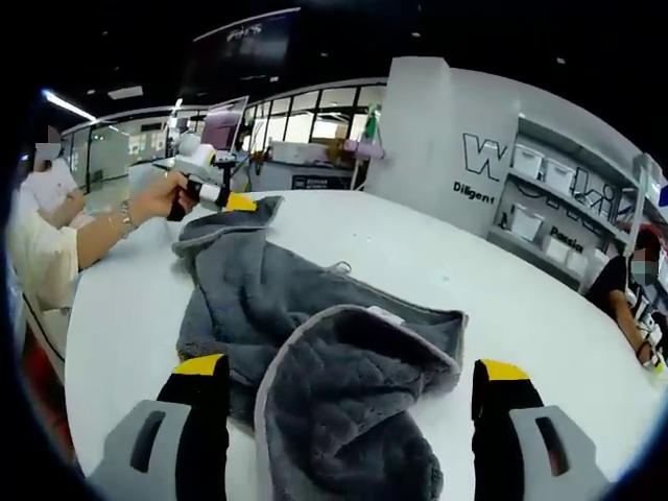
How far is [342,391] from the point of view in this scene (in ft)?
0.438

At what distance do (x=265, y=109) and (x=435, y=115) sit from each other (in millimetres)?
5048

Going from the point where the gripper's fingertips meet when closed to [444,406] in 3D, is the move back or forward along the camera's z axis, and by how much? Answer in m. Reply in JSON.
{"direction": "forward", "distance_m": 0.034}

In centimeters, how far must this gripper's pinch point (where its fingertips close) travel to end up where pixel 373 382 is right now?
3.3

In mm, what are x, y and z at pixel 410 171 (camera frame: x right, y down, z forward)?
(803, -1111, 2499)

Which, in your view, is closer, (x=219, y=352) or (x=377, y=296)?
(x=219, y=352)

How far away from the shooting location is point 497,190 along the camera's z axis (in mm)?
1951

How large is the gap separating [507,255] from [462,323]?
716 millimetres

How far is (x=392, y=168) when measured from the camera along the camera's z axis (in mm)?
2598

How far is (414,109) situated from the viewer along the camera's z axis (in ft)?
7.152

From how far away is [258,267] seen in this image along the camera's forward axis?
0.264 m

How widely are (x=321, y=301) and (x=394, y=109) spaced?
2.946 meters

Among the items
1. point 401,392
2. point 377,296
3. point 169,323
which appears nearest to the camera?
point 401,392

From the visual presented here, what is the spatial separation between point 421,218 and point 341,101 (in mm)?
3983

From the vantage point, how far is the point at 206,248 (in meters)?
0.260

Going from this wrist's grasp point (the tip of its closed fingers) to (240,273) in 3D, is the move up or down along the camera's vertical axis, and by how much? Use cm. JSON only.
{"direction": "up", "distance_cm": 4.0}

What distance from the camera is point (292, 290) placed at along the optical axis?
0.880 ft

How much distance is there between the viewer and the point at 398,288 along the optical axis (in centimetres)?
34.2

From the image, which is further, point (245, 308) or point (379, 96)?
point (379, 96)

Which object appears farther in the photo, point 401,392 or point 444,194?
point 444,194

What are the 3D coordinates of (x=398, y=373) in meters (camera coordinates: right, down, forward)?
(0.039, 0.082, 0.145)

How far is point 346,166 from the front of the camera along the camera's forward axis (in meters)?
2.728

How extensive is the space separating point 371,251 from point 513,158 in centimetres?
189.4

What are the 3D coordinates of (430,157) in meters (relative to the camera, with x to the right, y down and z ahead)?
(1.018, -1.255, 2.311)

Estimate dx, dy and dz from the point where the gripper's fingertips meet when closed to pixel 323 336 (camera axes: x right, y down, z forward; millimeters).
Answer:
(-30, 6, 44)

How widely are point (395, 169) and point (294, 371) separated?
9.277 ft

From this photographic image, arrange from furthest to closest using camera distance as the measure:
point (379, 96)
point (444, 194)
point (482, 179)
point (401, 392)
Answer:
point (379, 96)
point (444, 194)
point (482, 179)
point (401, 392)
